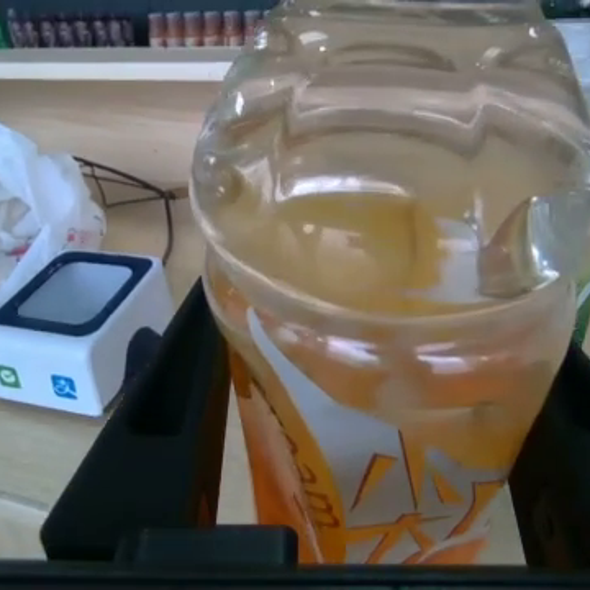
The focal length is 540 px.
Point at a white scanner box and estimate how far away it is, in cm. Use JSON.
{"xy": [51, 341], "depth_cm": 35.2}
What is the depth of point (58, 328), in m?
0.36
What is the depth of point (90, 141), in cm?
79.1
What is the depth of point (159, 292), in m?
0.42
